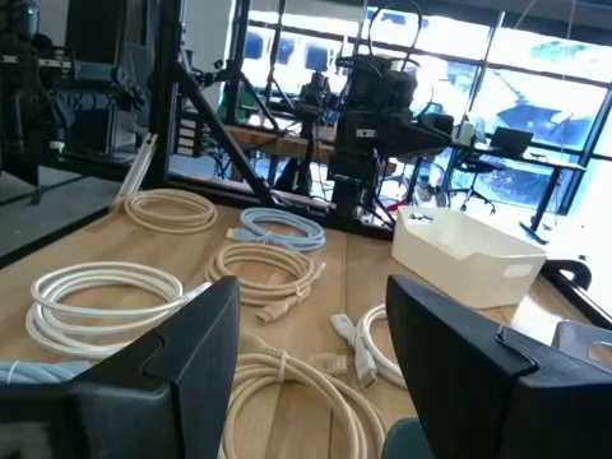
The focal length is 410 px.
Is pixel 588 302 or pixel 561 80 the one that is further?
pixel 561 80

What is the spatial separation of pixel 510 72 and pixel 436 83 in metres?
0.620

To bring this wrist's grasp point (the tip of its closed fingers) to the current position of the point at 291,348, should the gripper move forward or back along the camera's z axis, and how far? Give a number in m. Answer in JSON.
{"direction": "forward", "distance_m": 0.294}

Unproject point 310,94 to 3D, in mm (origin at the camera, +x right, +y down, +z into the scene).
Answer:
(19, -654, 2033)

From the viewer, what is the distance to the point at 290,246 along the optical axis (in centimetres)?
62.6

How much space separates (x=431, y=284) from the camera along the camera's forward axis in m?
0.616

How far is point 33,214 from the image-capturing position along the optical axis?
7.105 ft

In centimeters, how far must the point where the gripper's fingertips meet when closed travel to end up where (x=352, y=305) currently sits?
41.4

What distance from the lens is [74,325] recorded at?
356mm

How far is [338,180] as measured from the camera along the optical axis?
2.540 feet

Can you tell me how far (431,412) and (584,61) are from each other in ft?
14.711

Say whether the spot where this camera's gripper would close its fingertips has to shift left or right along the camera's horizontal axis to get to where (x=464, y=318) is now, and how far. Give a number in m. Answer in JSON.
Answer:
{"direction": "right", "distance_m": 0.027}

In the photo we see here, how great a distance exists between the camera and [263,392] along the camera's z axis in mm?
340

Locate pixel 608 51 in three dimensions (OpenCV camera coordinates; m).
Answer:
(2.525, -1.487, 3.593)

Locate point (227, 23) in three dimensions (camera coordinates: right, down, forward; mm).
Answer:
(-515, -1349, 2698)

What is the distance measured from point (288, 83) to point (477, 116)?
1735 millimetres

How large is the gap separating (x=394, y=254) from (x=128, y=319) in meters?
0.431

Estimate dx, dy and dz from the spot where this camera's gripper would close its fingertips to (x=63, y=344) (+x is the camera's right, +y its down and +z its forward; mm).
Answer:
(-207, 78, 226)

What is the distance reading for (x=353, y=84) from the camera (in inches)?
25.33

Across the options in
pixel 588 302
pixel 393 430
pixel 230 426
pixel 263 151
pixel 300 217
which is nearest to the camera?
pixel 393 430

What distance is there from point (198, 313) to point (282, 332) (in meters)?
0.358

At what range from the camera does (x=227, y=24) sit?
2.701 meters

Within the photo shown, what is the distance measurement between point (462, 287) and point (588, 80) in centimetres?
403.7

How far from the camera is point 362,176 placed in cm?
75.6

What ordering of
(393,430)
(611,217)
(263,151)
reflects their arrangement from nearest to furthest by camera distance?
1. (393,430)
2. (263,151)
3. (611,217)

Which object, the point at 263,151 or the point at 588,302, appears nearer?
the point at 588,302

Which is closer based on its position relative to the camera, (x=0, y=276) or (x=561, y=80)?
(x=0, y=276)
